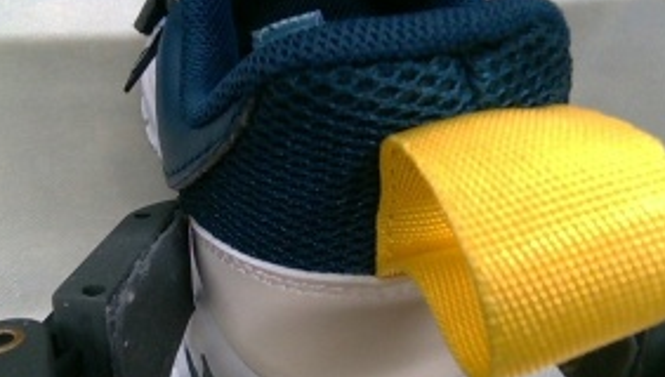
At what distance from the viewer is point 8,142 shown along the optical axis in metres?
0.17

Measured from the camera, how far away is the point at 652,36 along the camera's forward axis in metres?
0.25

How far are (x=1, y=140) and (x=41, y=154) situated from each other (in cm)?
1.6

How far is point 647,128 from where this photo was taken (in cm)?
21.0

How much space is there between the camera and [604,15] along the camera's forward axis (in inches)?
10.28

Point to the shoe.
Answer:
(331, 269)

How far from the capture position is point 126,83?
0.18 m

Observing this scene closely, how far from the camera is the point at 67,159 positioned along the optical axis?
168 mm

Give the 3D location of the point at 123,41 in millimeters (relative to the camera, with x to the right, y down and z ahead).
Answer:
(-86, -61, 209)

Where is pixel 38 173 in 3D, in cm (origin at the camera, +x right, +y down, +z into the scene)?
(-9.6, -0.5, 16.3)

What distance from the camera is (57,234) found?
149 mm

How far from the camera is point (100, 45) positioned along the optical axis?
20.7 centimetres
